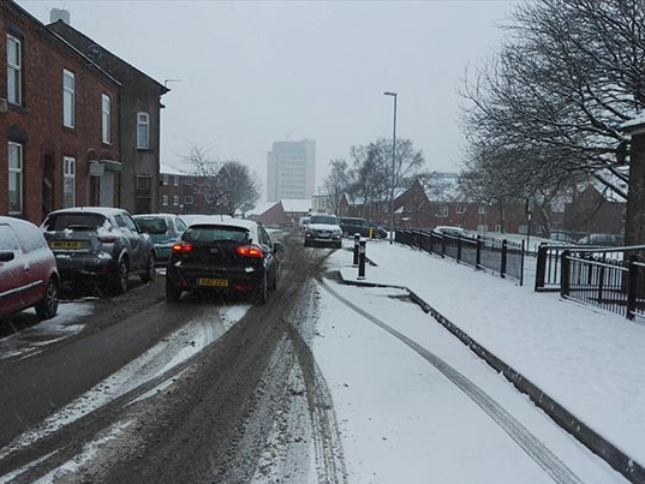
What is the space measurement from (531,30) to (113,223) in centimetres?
1619

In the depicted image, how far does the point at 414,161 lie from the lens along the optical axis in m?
78.3

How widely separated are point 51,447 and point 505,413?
12.4ft

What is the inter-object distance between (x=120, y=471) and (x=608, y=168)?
20718 mm

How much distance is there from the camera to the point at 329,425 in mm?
4875

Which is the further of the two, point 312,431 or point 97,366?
point 97,366

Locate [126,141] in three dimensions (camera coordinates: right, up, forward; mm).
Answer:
(-10474, 5393, 31056)

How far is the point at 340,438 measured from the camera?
460cm

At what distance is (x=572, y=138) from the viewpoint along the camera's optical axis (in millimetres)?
20505

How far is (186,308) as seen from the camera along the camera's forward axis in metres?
10.3

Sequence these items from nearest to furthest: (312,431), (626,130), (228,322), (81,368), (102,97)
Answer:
(312,431) → (81,368) → (228,322) → (626,130) → (102,97)

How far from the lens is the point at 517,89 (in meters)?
21.0

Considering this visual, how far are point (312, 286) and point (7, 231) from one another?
748 centimetres

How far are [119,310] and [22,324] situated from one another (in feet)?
5.76

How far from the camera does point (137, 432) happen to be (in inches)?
180

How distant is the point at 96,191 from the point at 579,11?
18472 mm

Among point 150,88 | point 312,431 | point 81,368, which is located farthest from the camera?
point 150,88

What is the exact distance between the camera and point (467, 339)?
819 cm

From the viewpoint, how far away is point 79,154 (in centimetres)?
2103

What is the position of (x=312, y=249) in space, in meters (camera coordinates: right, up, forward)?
(-0.48, -0.35, 28.67)

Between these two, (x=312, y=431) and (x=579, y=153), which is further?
(x=579, y=153)

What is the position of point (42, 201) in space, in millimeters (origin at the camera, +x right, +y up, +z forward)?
(-8810, 1284, 18196)

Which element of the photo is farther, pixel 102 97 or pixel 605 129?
pixel 102 97
